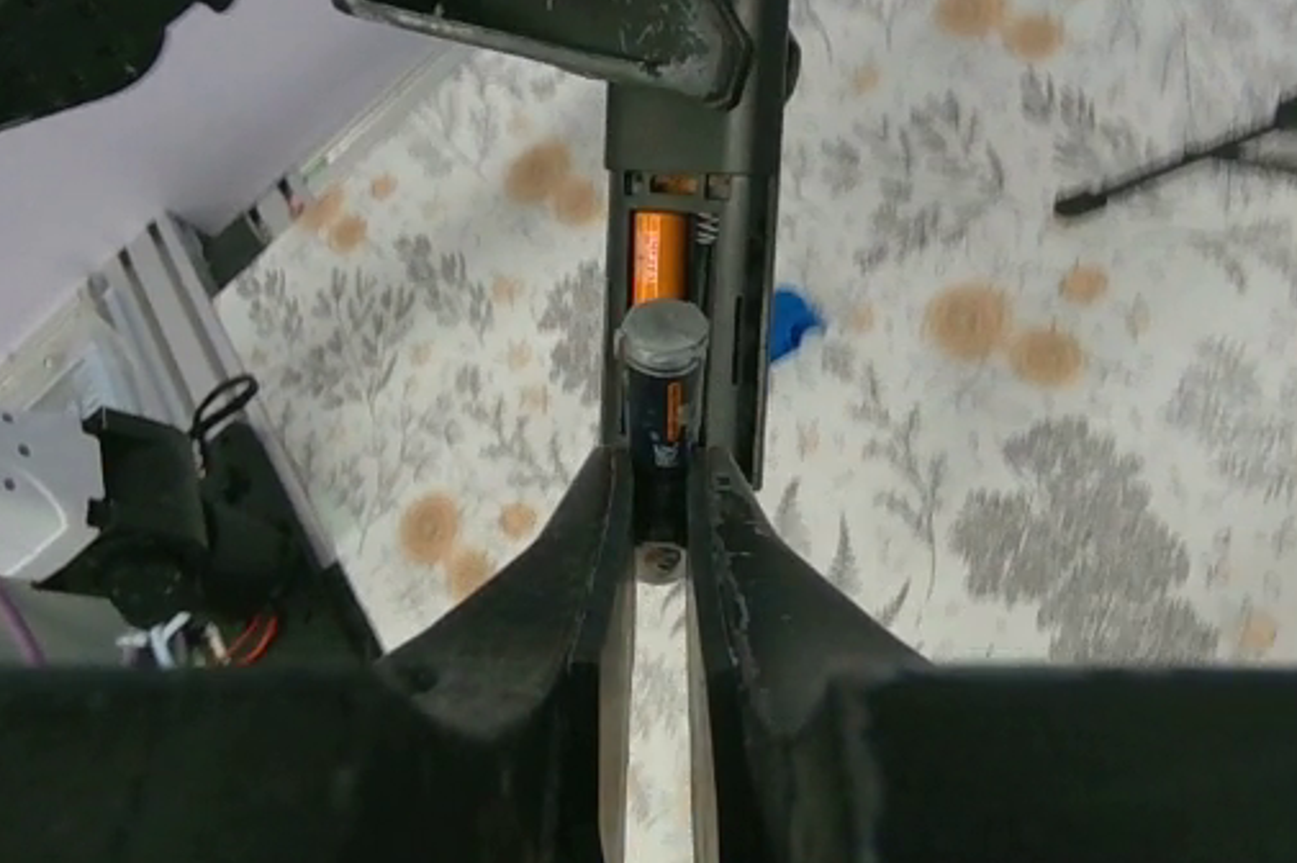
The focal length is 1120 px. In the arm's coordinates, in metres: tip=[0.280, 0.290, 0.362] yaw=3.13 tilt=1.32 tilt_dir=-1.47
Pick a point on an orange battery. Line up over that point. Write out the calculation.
Orange battery: pixel (661, 227)
Going straight down, the gripper lands at: (1039, 710)
Error right in the image ≈ -0.021 m
Error up in the image ≈ 0.065 m
Image right, in the arm's axes = (cos(yaw), sin(yaw)) = (cos(3.13), sin(3.13)) = (-1.000, 0.012)
Image up, in the arm's axes = (-sin(yaw), cos(yaw)) = (-0.012, -1.000)
Move = error right × image right + error up × image up = -0.021 × (-1.000, 0.012) + 0.065 × (-0.012, -1.000) = (0.020, -0.065) m
Goal = tip + move = (0.280, 0.290) + (0.020, -0.065) = (0.300, 0.225) m
Distance to move = √(0.020² + (-0.065)²) = 0.068 m
Lined up already (within 0.02 m)? 0.068 ≥ 0.02, so no
